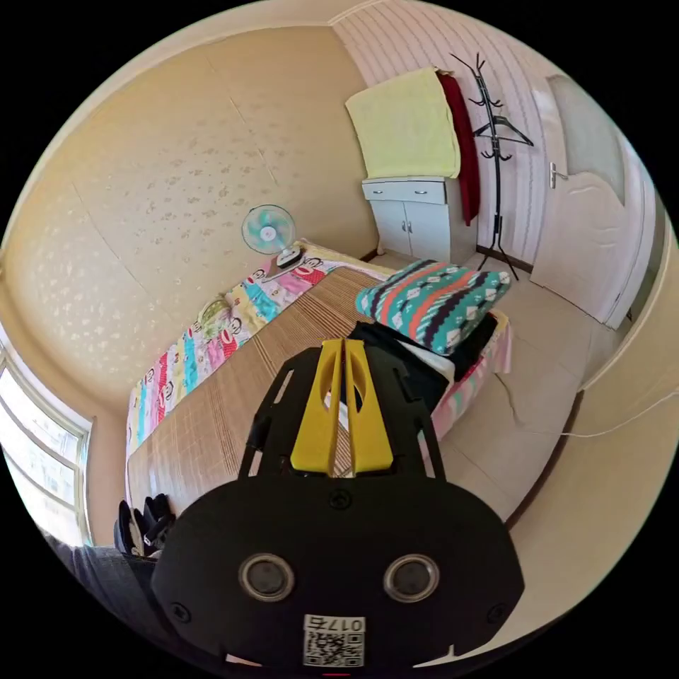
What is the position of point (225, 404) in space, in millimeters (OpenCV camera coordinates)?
(-572, 285, 858)

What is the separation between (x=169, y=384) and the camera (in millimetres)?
1145

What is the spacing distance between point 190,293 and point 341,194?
1.849 m

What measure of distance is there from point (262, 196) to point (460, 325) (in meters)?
1.855

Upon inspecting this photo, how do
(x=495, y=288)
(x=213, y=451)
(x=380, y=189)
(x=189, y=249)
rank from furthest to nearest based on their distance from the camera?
(x=380, y=189)
(x=189, y=249)
(x=213, y=451)
(x=495, y=288)

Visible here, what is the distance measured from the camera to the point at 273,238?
1.368 metres

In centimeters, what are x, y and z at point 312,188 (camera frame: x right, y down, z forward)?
(-28.7, -155.8, 159.2)

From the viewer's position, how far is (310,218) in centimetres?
175.9

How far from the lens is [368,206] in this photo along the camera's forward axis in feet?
6.857

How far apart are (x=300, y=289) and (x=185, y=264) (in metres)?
1.103

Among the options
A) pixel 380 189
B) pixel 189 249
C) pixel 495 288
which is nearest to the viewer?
pixel 495 288

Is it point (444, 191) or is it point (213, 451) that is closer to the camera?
point (213, 451)

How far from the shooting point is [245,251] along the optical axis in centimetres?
157.2

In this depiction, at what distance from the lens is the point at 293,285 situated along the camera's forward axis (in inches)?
52.37

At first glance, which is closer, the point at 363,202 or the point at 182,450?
the point at 182,450

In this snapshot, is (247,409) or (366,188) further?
(366,188)

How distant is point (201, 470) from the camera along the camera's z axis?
0.669m

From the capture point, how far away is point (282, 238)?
1.405 metres

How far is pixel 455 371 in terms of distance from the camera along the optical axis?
0.575 meters

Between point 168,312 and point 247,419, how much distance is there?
1.463m

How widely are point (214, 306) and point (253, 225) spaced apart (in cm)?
75.2

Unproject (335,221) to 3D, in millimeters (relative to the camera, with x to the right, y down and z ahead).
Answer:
(-62, -1376, 1949)

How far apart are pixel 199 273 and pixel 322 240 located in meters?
1.292
